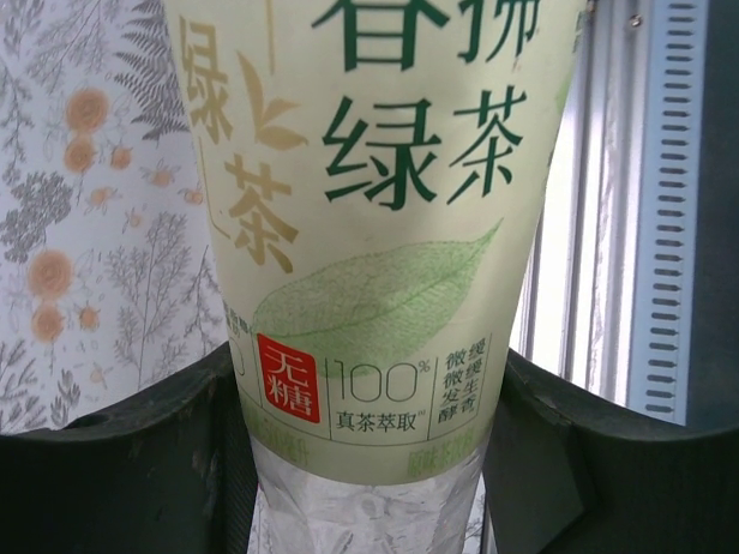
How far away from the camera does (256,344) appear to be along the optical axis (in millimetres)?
82

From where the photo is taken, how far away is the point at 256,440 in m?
0.100

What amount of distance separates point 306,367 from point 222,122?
0.040 metres

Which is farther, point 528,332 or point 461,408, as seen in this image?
point 528,332

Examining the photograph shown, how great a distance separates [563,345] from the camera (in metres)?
0.351

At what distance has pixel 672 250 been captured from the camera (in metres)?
0.348

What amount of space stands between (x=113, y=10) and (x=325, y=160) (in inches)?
18.79

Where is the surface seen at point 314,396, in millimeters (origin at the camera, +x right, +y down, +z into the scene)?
(-9, 20, 80)

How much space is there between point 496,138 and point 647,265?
13.59 inches

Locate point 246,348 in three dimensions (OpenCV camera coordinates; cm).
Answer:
(-2.2, 1.3, 8.5)

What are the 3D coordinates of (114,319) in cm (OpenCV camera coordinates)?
(-21.2, 3.5, 38.7)

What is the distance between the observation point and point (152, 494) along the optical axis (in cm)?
6.8

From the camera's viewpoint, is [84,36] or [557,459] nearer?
[557,459]

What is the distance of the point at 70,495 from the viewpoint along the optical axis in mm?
51

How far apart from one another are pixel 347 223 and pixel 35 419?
443 millimetres

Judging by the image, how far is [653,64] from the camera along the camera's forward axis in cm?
36.2

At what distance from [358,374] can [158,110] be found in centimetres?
40.4

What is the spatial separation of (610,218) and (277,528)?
13.10 inches

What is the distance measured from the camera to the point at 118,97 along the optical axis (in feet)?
1.331

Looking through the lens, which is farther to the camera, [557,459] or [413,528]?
[413,528]

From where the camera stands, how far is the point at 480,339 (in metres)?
0.081

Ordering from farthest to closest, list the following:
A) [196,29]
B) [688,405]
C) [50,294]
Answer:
1. [50,294]
2. [688,405]
3. [196,29]

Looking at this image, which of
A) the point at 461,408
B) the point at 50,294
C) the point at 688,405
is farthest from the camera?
the point at 50,294
